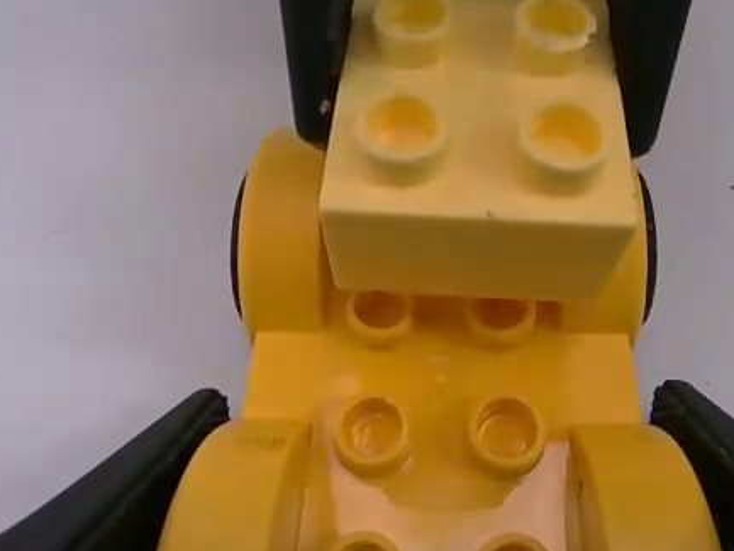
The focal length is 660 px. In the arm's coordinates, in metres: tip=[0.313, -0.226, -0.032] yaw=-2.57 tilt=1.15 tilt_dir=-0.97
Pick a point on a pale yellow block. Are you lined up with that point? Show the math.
Pale yellow block: pixel (482, 234)
Spot straight below the gripper: (440, 422)
Offset right in the picture ~ 0.007 m
Offset up in the picture ~ 0.006 m
Picture right, in the arm's axes = (cos(yaw), sin(yaw)) = (cos(-2.57), sin(-2.57)) = (-0.841, -0.541)
Picture up, in the arm's axes = (-sin(yaw), cos(yaw)) = (0.541, -0.841)
Move = offset right * picture right + offset up * picture up = 0.007 * (-0.841, -0.541) + 0.006 * (0.541, -0.841) = (-0.003, -0.009) m
Goal = tip + move = (0.313, -0.226) + (-0.003, -0.009) = (0.310, -0.235) m
Distance to move = sqrt((-0.003)**2 + (-0.009)**2) = 0.009 m
Lined up (within 0.02 m)? 0.009 < 0.02, so yes
